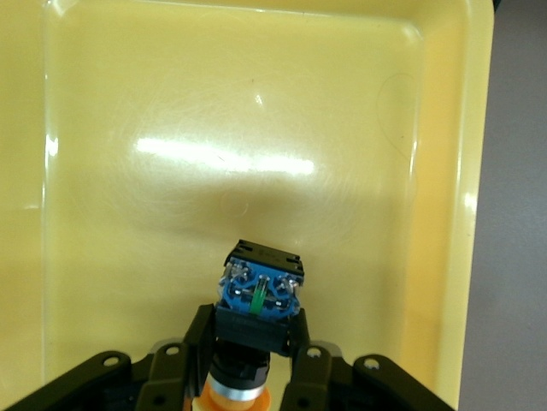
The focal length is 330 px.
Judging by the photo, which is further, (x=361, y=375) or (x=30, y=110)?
(x=30, y=110)

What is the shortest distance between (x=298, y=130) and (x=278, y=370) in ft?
0.489

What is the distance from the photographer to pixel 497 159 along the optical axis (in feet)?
0.691

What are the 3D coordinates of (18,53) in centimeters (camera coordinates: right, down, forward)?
(-13.2, -7.8, 16.8)

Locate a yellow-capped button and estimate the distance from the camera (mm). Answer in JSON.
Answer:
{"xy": [256, 301], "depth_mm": 143}

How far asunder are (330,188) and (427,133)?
6.6 centimetres

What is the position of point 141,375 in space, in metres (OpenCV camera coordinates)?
(-0.045, 0.057, 0.110)

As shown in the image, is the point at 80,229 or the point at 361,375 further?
the point at 80,229

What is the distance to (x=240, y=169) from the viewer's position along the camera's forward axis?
0.641ft

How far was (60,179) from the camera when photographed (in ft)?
0.613

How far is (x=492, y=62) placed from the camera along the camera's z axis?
206 millimetres

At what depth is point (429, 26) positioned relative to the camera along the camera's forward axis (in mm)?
190

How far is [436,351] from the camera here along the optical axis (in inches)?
7.49

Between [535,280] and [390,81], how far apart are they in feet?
0.538

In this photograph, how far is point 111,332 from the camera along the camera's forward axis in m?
0.196

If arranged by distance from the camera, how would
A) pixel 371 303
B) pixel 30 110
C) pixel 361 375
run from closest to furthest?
pixel 361 375, pixel 30 110, pixel 371 303

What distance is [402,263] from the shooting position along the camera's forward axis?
0.208 m

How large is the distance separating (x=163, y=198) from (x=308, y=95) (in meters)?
0.105
